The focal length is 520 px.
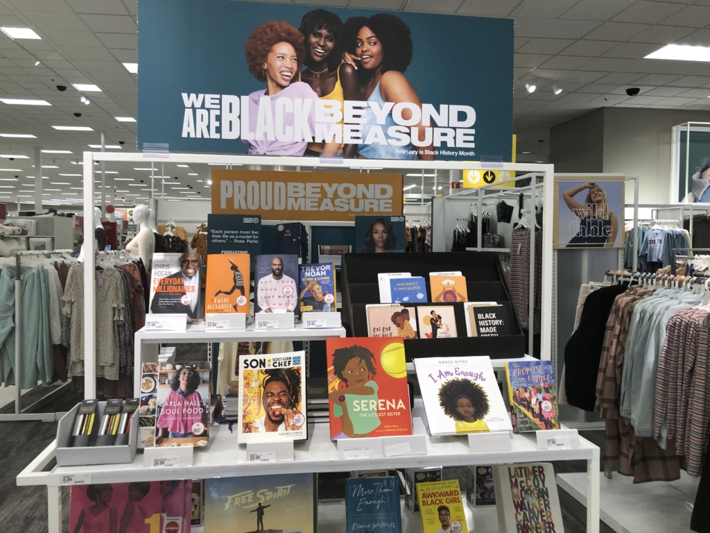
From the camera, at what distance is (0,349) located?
4250 millimetres

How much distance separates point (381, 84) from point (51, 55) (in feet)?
21.9

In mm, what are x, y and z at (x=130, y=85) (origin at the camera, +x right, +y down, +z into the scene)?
(-3579, -2873, 8344)

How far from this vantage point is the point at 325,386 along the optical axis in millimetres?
2223

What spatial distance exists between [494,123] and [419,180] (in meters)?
16.4

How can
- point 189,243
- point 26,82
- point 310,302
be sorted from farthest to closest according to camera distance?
1. point 26,82
2. point 189,243
3. point 310,302

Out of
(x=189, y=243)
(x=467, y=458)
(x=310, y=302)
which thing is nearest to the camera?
(x=467, y=458)

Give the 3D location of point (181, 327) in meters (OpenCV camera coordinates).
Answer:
(-0.61, 0.21, 1.83)

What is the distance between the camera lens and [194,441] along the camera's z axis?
1.67 metres

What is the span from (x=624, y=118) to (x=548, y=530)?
891 centimetres

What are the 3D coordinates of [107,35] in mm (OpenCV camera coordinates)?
(-2924, -2728, 6188)

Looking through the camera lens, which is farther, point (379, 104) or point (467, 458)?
point (379, 104)

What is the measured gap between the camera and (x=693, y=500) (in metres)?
3.10

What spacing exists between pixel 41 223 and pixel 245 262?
6.83m

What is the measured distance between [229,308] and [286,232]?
808mm

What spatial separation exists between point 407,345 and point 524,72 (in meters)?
6.66

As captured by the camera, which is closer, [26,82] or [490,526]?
[490,526]

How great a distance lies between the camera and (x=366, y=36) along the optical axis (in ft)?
7.23

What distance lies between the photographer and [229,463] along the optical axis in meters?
1.62

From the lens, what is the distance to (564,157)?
10.3m

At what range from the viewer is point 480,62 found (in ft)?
7.43

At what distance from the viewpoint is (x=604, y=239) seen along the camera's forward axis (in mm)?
4336

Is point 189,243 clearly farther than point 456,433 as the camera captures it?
Yes
